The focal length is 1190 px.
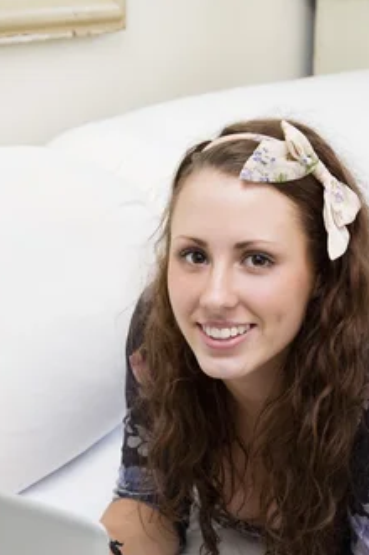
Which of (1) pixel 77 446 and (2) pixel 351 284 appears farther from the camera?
(1) pixel 77 446

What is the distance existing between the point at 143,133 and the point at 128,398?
2.00 feet

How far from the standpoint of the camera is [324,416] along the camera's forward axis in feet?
3.87

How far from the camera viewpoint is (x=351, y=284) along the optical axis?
3.89 feet

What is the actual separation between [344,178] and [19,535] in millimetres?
572

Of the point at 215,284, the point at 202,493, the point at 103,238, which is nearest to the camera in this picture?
the point at 215,284

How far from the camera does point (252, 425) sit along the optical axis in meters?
1.29

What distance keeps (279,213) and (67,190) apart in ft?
1.55

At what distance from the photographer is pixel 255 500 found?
1302 mm

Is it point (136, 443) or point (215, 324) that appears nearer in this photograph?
point (215, 324)

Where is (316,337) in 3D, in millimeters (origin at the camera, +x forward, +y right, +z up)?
(1188, 132, -60)

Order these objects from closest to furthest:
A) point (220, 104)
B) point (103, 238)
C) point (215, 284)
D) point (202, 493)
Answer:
point (215, 284) → point (202, 493) → point (103, 238) → point (220, 104)

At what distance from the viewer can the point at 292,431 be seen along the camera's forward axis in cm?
121

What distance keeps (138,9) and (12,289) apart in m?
0.87

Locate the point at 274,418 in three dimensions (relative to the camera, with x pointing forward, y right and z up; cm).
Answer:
(122, 9, -15)

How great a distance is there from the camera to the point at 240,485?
1.31m

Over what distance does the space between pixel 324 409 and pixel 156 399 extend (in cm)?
19

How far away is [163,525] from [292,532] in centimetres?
17

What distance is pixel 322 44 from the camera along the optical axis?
102 inches

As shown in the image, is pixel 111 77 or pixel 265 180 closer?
pixel 265 180

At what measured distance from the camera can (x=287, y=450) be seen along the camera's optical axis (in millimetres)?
1225

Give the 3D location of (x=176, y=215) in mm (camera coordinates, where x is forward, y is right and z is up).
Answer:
(1185, -8, 62)

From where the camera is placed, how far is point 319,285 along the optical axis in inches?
47.2
